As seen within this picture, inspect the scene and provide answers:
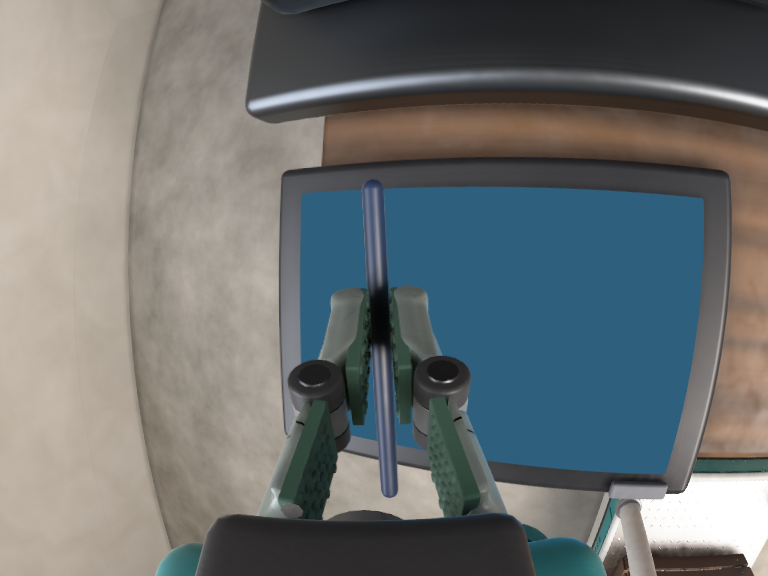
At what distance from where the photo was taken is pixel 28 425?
123.8 centimetres

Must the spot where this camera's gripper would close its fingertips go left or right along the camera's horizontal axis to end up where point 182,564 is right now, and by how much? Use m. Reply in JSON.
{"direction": "left", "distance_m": 0.029}

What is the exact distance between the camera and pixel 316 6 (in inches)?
10.25

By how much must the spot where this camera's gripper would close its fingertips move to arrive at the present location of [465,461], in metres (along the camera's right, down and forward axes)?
(0.018, 0.019, -0.059)

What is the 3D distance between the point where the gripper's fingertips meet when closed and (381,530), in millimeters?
104

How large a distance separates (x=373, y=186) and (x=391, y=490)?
13.0cm

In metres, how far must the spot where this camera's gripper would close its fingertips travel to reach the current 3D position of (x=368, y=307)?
0.01

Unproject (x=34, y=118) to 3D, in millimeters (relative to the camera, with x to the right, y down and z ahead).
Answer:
(-1566, -759, 1162)

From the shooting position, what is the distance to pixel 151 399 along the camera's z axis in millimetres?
1828

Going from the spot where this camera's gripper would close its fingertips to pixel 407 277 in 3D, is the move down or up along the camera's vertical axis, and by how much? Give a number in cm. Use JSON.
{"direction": "up", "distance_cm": 2.5}

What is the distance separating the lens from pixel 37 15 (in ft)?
3.26

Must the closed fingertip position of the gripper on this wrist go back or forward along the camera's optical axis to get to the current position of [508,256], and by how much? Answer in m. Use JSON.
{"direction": "forward", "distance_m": 0.133}

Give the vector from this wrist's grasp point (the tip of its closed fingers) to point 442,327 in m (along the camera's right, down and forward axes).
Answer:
(0.045, 0.012, 0.156)

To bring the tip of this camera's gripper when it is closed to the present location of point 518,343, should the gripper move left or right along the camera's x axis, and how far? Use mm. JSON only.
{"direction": "right", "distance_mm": 98}

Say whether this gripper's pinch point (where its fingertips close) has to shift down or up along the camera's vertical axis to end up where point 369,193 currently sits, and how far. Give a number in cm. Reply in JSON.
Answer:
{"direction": "up", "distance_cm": 5.1}

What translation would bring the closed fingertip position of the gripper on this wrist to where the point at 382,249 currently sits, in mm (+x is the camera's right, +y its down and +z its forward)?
(1, -31, 7)

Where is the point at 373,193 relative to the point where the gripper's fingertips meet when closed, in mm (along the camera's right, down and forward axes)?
(-2, -51, 2)

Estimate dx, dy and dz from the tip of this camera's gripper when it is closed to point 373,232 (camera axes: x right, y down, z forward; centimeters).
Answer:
(-0.2, -3.7, 0.5)
